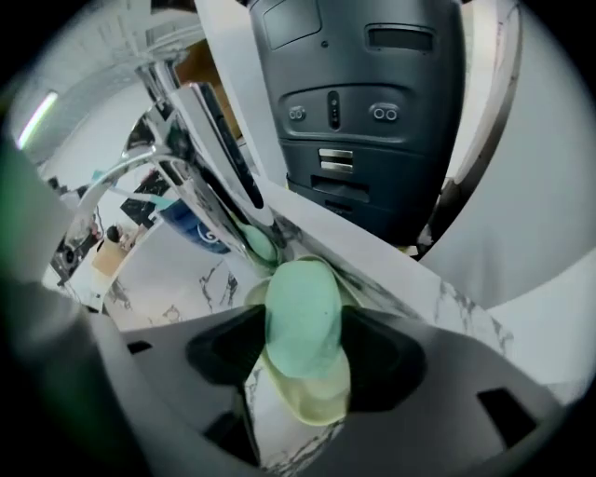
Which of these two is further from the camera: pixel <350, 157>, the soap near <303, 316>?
Pixel <350, 157>
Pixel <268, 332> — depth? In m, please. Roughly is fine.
0.09 m
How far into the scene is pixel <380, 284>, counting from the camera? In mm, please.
83 mm
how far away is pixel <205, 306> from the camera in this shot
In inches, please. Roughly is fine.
10 in
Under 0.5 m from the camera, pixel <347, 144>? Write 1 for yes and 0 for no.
1
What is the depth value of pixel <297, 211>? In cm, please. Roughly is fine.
13 cm
